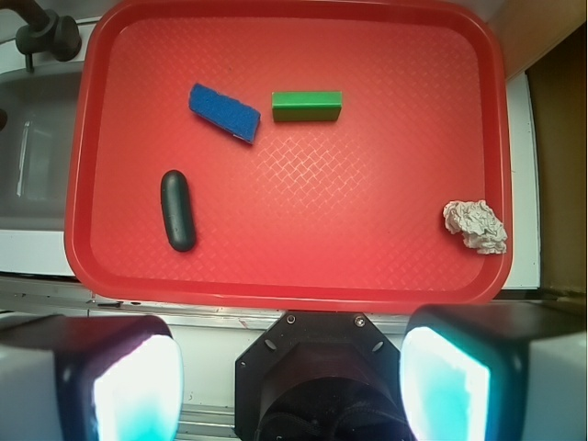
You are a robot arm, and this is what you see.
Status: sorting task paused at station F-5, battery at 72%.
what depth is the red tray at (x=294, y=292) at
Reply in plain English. From the lens, the red tray at (x=294, y=292) is about 0.276 meters away.
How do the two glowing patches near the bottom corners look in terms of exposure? Very bright and overexposed
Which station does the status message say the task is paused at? Station F-5
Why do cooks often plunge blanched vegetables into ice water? The cold stops the cooking and helps keep the vegetables crisp and bright.
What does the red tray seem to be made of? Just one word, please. Plastic
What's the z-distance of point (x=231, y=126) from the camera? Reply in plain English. Point (x=231, y=126) lies at roughly 0.279 meters from the camera.
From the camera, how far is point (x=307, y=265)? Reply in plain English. The distance between the lens and point (x=307, y=265) is 0.284 meters.
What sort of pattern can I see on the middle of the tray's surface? It has a fine crisscross texture that catches the light.
